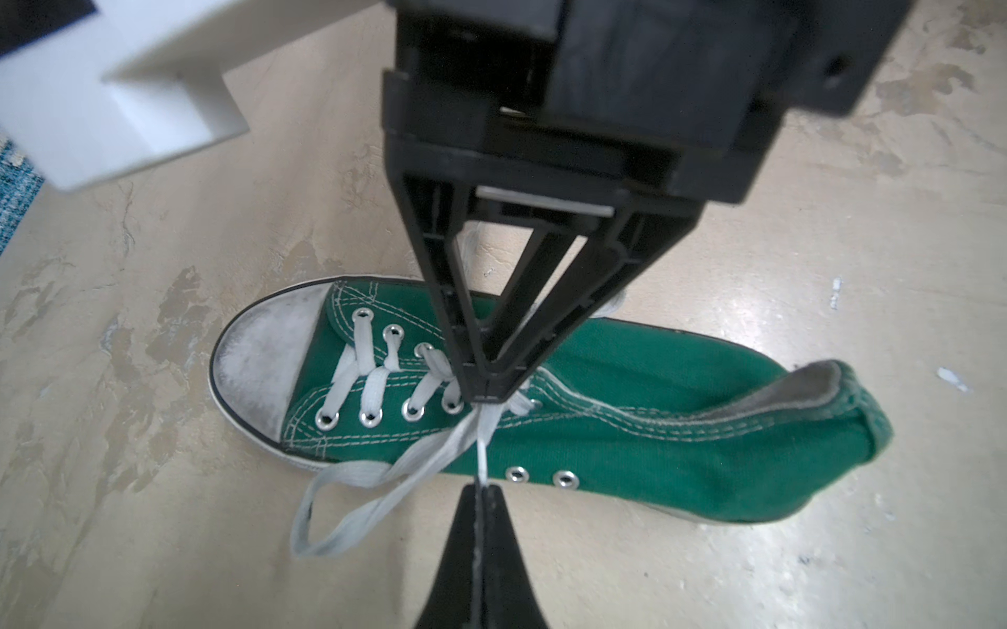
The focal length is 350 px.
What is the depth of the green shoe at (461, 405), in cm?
12.6
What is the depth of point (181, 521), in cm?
18.1
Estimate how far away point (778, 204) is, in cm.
18.5
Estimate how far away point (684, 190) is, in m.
0.06
